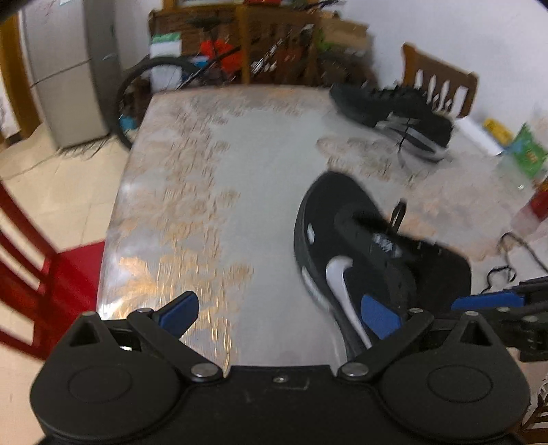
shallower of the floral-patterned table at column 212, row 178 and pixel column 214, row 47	The floral-patterned table at column 212, row 178
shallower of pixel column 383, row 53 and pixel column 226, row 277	Pixel column 226, row 277
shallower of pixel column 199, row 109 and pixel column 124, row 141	Pixel column 199, row 109
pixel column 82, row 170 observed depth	130.7 centimetres
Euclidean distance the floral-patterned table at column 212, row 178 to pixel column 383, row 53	173.8 centimetres
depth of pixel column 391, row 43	122.3 centimetres
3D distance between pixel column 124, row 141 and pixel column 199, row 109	112.6 centimetres
